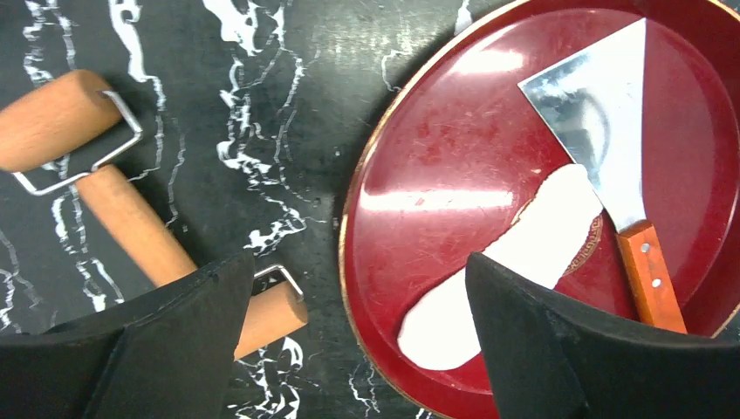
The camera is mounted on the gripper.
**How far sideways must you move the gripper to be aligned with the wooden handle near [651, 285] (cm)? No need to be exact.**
20 cm right

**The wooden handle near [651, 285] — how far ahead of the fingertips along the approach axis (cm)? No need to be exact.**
5 cm

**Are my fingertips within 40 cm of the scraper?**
yes

